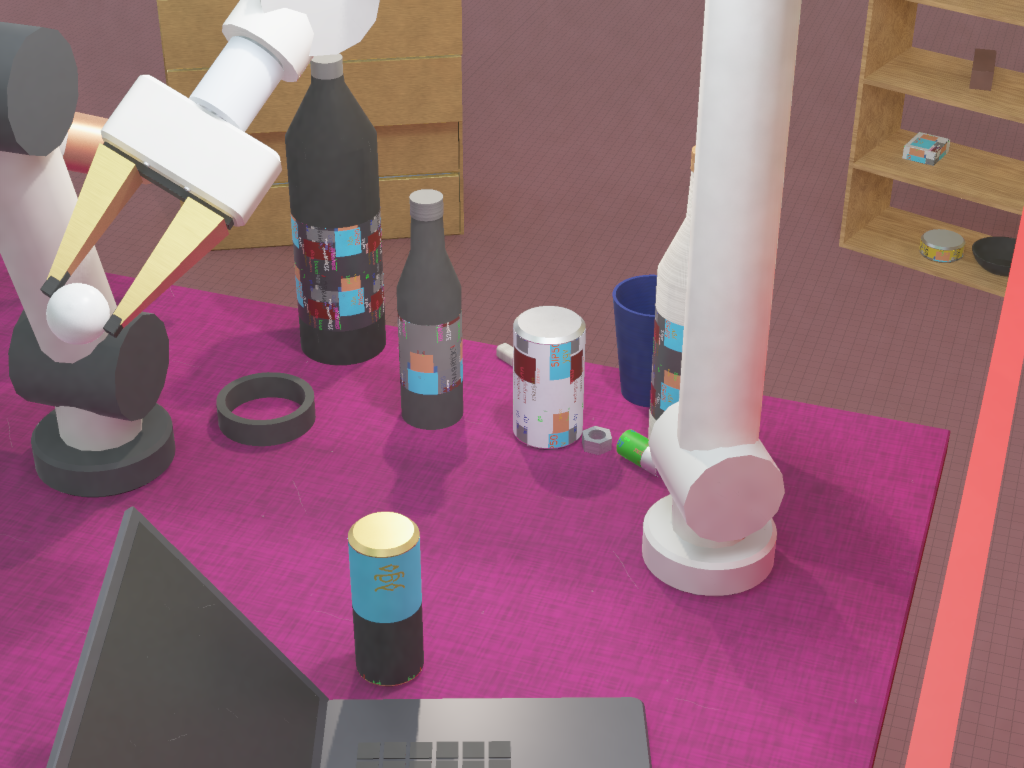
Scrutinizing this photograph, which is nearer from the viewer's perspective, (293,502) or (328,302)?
(293,502)

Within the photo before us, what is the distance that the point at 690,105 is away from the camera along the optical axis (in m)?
3.895

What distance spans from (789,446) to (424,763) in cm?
53.1

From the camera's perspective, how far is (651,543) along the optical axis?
136.9cm

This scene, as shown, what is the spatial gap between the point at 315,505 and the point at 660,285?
14.28 inches

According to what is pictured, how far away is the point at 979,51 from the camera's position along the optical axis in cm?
311.5

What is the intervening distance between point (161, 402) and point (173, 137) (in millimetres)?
499

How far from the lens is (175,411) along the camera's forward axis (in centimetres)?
159.3

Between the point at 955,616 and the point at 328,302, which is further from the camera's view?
the point at 328,302

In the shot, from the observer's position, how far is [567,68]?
13.420 ft

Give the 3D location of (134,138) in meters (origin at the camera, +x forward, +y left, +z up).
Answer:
(1.156, 0.265, 0.172)

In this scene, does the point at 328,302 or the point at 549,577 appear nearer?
the point at 549,577

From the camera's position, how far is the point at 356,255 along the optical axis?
1.604m

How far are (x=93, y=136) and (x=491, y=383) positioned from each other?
451 mm

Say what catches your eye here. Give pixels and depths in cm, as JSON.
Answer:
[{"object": "bottle", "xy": [429, 322], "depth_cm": 150.3}, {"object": "can", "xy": [548, 377], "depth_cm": 149.1}]

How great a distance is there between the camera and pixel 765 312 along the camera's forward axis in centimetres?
125.2

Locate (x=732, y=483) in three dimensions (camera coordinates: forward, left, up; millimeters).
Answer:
(1307, -175, -79)

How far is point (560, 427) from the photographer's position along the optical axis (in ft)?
4.996
